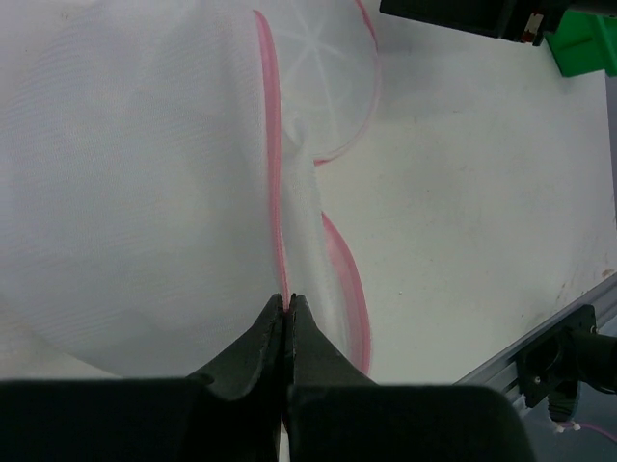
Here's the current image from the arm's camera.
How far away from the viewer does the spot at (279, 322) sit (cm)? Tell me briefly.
The z-distance from the camera to the spot at (279, 322) is 10.8 centimetres.
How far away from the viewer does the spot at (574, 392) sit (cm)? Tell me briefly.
The z-distance from the camera to the spot at (574, 392) is 49.8 centimetres.
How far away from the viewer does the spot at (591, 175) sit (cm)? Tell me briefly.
The z-distance from the camera to the spot at (591, 175) is 56.6 centimetres.
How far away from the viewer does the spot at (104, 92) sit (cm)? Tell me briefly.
The z-distance from the camera to the spot at (104, 92) is 20.0 centimetres.
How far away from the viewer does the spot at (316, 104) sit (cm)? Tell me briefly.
The z-distance from the camera to the spot at (316, 104) is 28.6 centimetres.
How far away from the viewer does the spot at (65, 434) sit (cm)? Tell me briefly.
The z-distance from the camera to the spot at (65, 434) is 3.0 centimetres.
